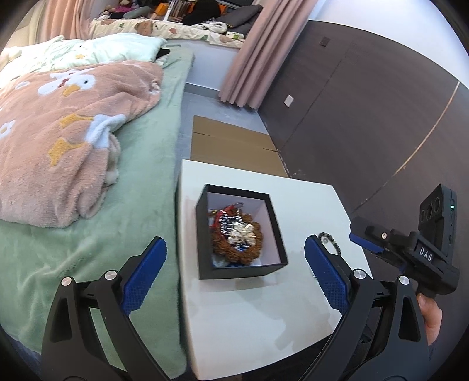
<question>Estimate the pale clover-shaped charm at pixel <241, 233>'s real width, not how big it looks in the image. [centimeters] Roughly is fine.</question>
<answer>4 centimeters</answer>
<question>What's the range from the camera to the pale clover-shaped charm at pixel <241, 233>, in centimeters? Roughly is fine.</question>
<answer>25 centimeters</answer>
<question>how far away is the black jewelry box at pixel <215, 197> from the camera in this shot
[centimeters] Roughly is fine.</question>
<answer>26 centimeters</answer>
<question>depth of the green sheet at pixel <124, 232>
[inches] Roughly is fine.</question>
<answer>8 inches</answer>
